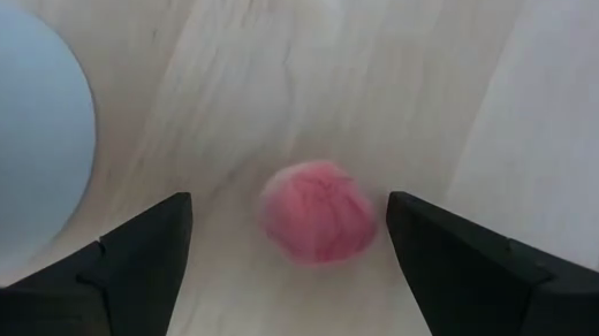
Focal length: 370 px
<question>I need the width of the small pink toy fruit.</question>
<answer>3 cm</answer>
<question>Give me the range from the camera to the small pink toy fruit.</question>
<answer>11 cm</answer>
